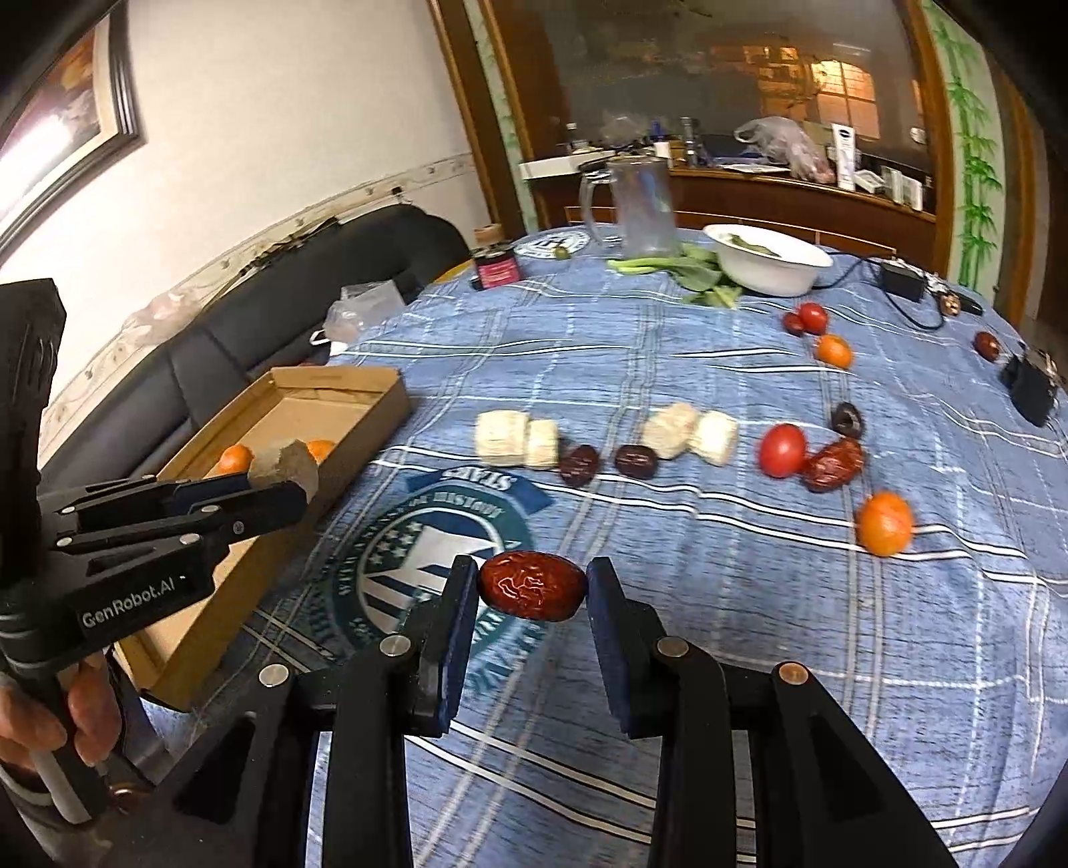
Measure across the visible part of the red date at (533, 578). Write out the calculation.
True size ~ 2.0 cm
Edges: (526, 619), (538, 552)
Size in pixels = sqrt((538 - 526)**2 + (619 - 552)**2) = 68 px
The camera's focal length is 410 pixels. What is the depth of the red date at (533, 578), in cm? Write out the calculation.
Depth = focal length * true size / size in pixels = 410 * 2.0 / 68 = 12.1 cm
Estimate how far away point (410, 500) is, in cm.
25.3
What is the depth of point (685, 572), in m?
0.179
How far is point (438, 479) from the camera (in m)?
0.264
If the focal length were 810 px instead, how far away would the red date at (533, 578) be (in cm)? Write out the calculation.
Depth = focal length * true size / size in pixels = 810 * 2.0 / 68 = 23.8 cm
